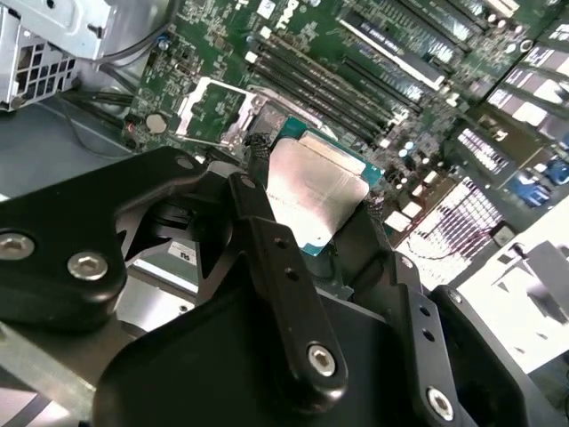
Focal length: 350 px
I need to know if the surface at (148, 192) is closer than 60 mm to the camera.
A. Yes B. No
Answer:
B
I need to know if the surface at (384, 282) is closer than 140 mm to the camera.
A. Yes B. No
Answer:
A
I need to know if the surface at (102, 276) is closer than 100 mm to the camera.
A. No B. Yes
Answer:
B
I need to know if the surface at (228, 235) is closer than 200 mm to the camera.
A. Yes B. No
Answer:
A
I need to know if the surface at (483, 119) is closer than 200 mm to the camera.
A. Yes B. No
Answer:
B
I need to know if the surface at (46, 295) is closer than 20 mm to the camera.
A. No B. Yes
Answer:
A
